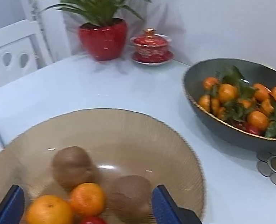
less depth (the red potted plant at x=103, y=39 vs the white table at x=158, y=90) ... The white table.
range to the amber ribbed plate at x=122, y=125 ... 12.8 inches.
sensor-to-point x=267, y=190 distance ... 11.0 inches.
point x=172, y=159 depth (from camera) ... 10.8 inches.
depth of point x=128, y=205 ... 9.1 inches.
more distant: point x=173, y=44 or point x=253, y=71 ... Point x=173, y=44.
